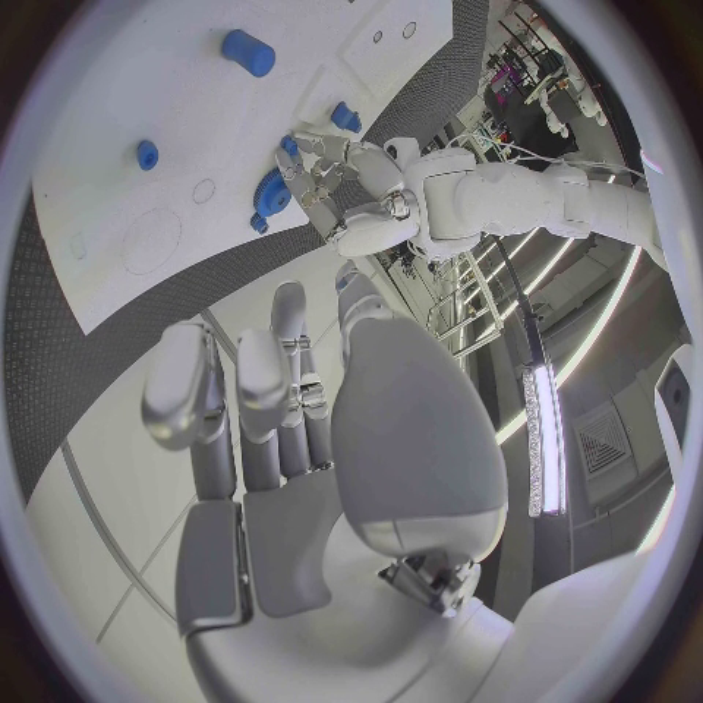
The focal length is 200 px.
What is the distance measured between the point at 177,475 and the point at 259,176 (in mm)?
963

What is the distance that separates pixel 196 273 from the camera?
216 mm

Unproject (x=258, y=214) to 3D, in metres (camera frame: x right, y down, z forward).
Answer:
(-0.116, -0.146, 0.227)

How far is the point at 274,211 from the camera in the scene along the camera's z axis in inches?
8.96

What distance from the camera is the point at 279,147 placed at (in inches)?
6.59

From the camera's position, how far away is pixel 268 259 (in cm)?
38.1

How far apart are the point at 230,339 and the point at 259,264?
73.4 centimetres

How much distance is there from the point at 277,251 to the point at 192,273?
206mm

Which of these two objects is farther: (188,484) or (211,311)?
(211,311)

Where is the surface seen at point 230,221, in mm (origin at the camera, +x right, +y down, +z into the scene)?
(-142, -129, 203)

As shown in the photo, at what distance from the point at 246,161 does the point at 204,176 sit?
0.047 metres

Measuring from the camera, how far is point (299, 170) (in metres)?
0.170

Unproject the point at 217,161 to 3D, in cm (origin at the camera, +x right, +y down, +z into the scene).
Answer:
(-11.4, -13.6, 12.4)

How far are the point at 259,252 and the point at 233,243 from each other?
9.1 centimetres

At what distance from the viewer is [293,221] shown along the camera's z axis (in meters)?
0.335

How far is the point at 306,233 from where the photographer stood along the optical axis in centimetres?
43.6

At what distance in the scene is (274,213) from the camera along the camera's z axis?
9.15 inches

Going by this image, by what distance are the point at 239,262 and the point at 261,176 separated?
14.2cm

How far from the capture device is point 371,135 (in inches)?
10.63
